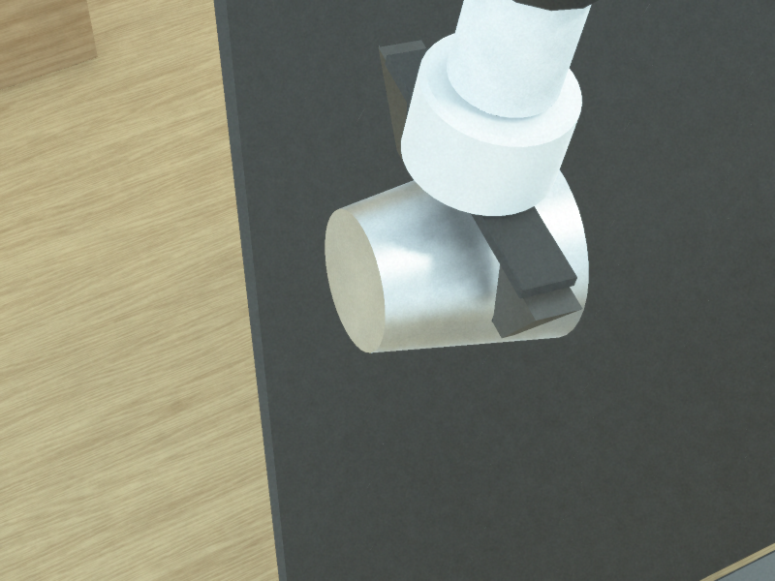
Question: distance from camera to the spot at [404, 342]? Report lengths in centimetres. Roughly is fine.
Answer: 64 cm.

Question: Camera distance of the spot at [451, 259]? Report lengths in centimetres. Roughly is fine.
Answer: 63 cm.

Question: whats closer to the camera the spot at [36, 531] or the spot at [501, 187]
Answer: The spot at [501, 187].

Question: In this picture, how far from the camera is the spot at [535, 347]? Report lengths in centimetres. Roughly is fine.
Answer: 129 cm.

